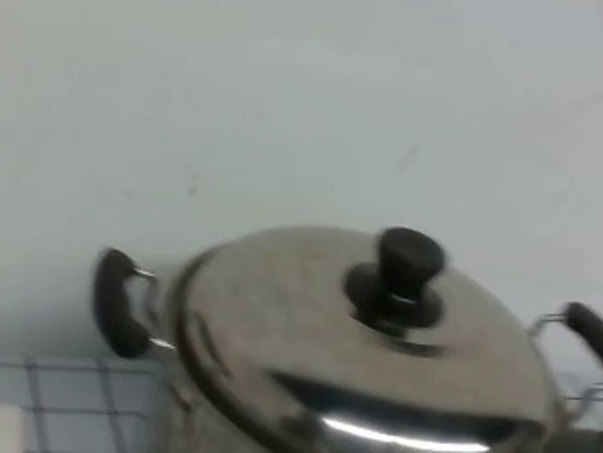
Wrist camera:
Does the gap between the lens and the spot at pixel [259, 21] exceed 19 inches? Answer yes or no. Yes.
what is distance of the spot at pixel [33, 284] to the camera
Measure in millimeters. Around 720 millimeters.
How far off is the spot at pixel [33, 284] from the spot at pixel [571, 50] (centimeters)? Looks like 37.0 centimeters.
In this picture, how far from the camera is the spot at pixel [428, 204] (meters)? 0.777 meters or so.
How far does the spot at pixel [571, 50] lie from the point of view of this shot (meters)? The depth is 0.745 meters.
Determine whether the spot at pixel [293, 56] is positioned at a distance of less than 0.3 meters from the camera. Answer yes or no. No.
